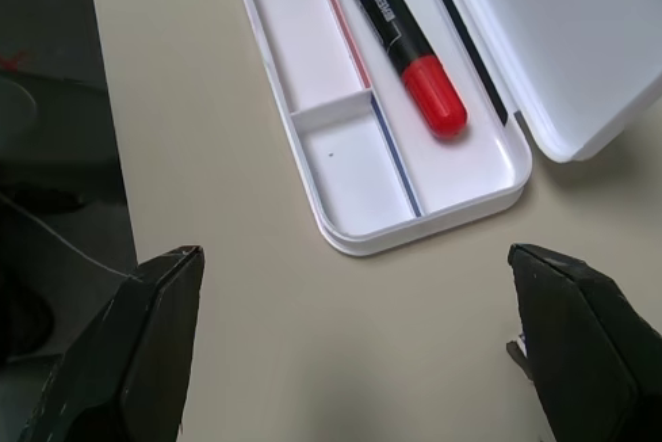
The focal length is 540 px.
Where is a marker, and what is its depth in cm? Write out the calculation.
Pixel: (397, 30)
Edges: (376, 35), (411, 15)
Size in the image = √((411 − 376)² + (35 − 15)²) = 40 px
True size ≈ 1.7 cm
Distance from the camera = focal length × true size ÷ size in the image = 540 × 1.7 ÷ 40 = 22.9 cm
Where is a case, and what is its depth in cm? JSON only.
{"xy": [562, 18], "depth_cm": 18.6}
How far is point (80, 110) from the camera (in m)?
0.44
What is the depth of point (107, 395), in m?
0.07
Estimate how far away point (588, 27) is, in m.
0.17
